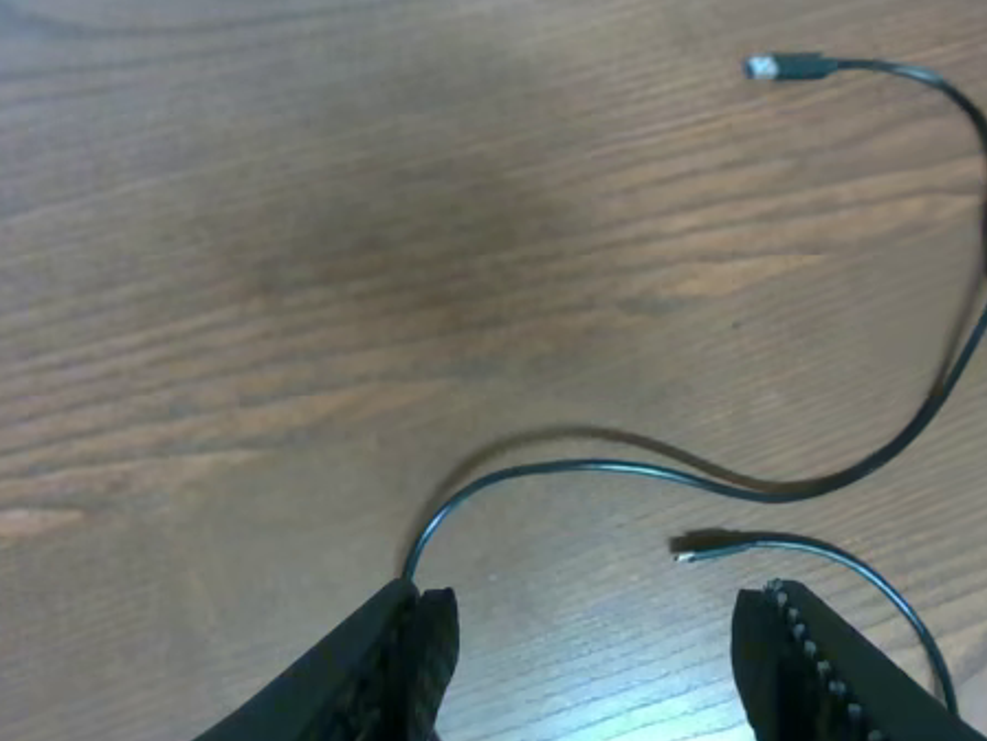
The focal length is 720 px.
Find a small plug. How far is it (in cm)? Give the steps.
Location: (770, 64)
Opposite edges: (744, 67), (838, 67)
Apparent size = 838 - 744 = 94 px
Physical size ≈ 4.9 cm
Distance from the camera = focal length × physical size / apparent size = 720 × 4.9 / 94 = 37.5 cm
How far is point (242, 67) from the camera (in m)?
0.341
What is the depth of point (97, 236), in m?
0.316
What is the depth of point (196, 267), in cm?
31.7
